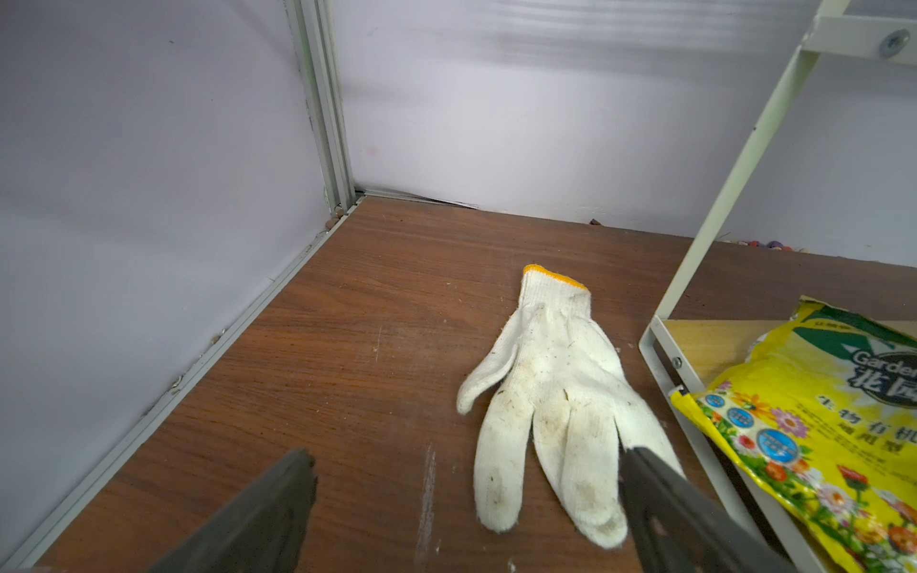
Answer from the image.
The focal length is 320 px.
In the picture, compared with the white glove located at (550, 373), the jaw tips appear lower.
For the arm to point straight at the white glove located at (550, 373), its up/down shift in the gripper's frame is 6.8 centimetres down.
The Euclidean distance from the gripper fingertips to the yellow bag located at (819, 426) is 18.6 centimetres.
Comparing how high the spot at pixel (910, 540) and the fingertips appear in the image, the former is lower.
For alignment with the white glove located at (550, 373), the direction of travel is right.
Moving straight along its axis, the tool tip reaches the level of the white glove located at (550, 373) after 11.3 centimetres.
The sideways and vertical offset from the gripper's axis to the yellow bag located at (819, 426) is 17.5 centimetres right and 4.2 centimetres down.
